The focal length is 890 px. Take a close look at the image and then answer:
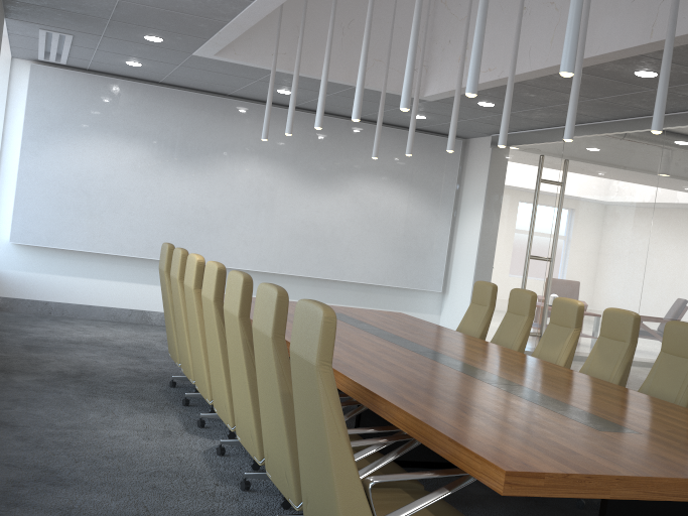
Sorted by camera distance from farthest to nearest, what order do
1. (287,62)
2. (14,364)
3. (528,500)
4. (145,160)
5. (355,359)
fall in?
(145,160) > (287,62) > (14,364) > (528,500) > (355,359)

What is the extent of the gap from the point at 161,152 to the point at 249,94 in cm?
151

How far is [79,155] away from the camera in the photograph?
491 inches

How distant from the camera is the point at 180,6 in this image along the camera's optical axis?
7.85 meters

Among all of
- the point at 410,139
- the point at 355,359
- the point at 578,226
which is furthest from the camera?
the point at 578,226

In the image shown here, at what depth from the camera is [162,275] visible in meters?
8.56

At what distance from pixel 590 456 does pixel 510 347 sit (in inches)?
194

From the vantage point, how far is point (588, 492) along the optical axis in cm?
363

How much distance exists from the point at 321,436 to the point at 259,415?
1.51 m

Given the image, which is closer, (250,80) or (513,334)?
(513,334)

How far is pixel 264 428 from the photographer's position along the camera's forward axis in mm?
5083

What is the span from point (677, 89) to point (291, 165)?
637 centimetres

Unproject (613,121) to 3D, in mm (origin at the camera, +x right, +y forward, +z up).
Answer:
(3254, 10775, 1645)

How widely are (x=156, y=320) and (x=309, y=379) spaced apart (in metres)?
9.56

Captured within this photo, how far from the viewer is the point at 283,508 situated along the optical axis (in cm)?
547

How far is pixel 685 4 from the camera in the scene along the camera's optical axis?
21.5 ft

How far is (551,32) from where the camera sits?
27.1 ft

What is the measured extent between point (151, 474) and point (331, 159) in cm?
845

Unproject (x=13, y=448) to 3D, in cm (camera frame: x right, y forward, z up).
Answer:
(-222, 599, -128)

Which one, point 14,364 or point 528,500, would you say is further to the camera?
point 14,364

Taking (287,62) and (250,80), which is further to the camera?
(250,80)

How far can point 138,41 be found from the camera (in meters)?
9.84

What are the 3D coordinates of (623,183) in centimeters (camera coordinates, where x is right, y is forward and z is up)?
(328, 1051, 87)
